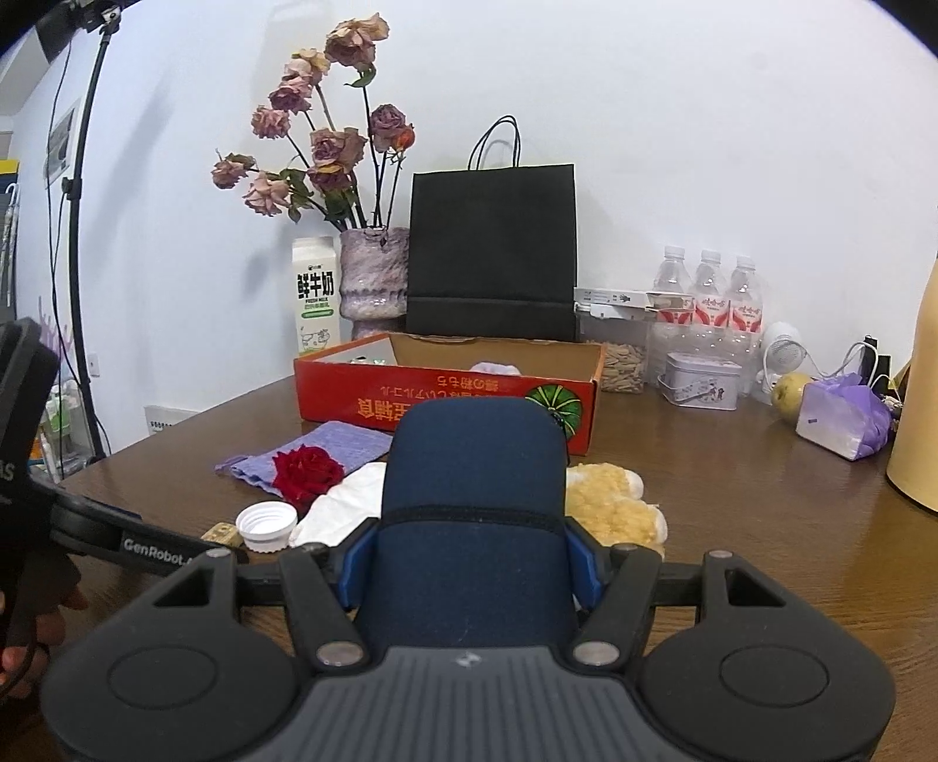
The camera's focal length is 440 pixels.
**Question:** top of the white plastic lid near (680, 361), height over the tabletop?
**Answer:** 6.4 centimeters

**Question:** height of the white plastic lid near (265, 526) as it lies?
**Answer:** 1.9 centimeters

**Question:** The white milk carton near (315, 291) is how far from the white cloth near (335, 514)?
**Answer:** 48.5 centimeters

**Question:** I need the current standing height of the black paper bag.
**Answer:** 31.2 centimeters

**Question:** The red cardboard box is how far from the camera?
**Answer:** 43.7 centimeters

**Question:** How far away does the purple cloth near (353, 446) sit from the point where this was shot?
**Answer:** 39.9 centimeters

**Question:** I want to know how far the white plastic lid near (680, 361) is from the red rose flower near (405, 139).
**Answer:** 47.1 centimeters

